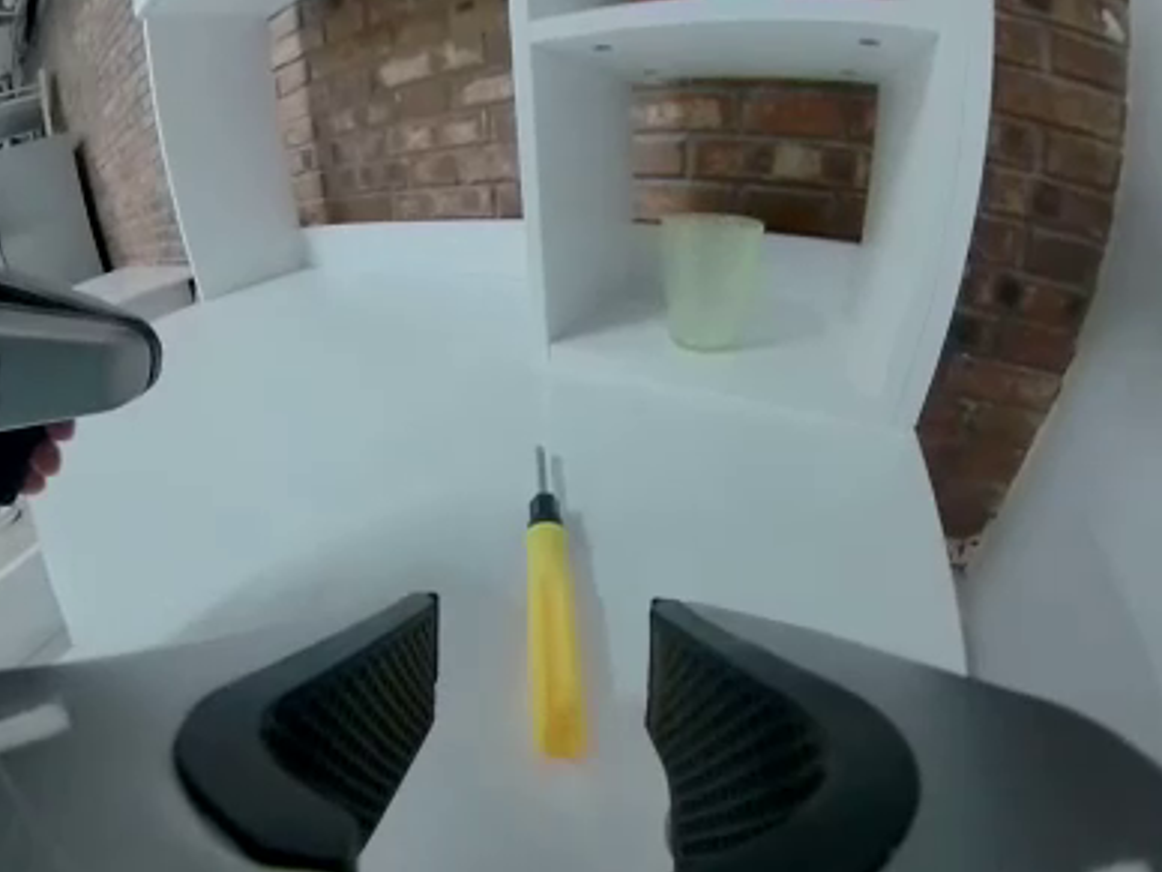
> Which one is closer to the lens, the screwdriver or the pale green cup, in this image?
The screwdriver
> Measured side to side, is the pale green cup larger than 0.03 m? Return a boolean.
True
